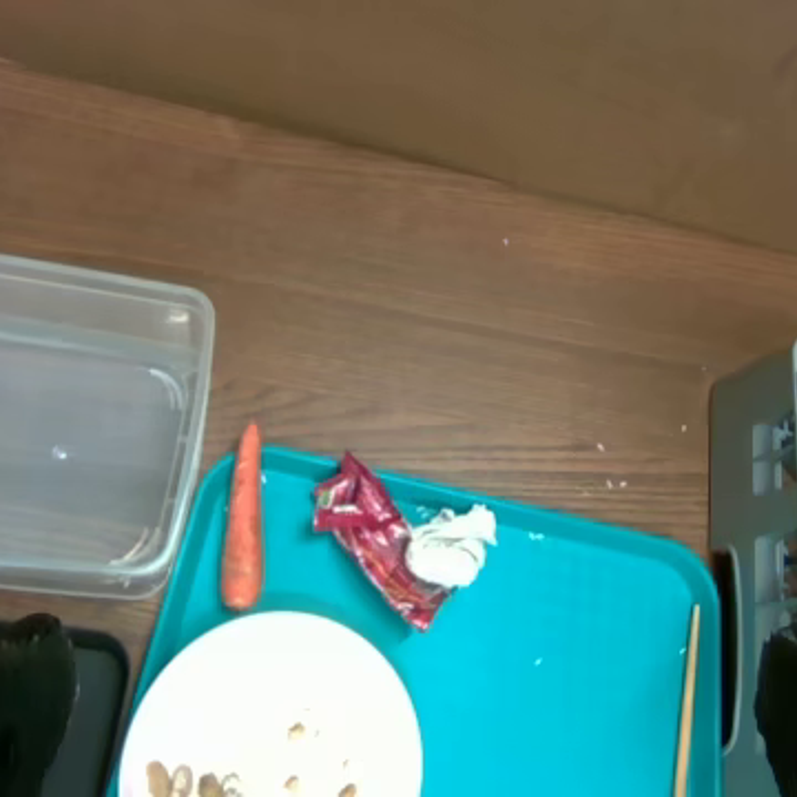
Sweeping across the picture rightward, which of the white tissue or the carrot gets touched last? Answer: the white tissue
If the image gets a direction arrow showing which way the carrot must move to reach the gripper, does it point right or left? Answer: right
If you had to nudge the red wrapper into the gripper's reach, which direction, right or left, in the camera frame would you nudge it? Answer: right
